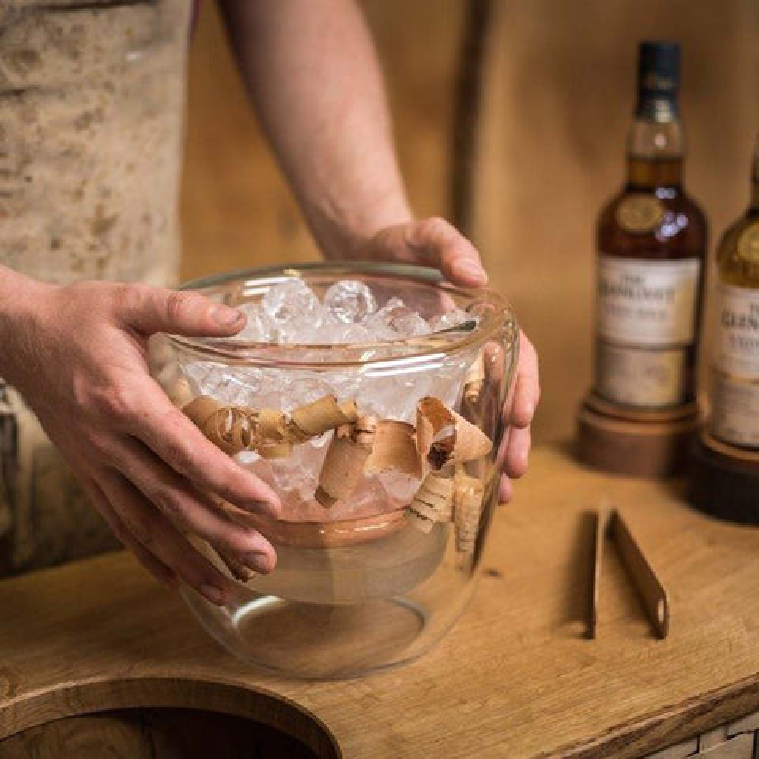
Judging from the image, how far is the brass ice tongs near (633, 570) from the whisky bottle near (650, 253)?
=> 0.27 m or so.
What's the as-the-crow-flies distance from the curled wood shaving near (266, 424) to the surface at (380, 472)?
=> 0.07 m
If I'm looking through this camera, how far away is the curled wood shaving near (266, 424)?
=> About 1.06 m.
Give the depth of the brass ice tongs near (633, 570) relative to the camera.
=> I'd say 1.28 m.
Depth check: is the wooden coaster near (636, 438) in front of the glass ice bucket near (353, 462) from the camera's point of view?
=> No
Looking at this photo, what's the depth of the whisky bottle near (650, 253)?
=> Estimated at 1.43 m.
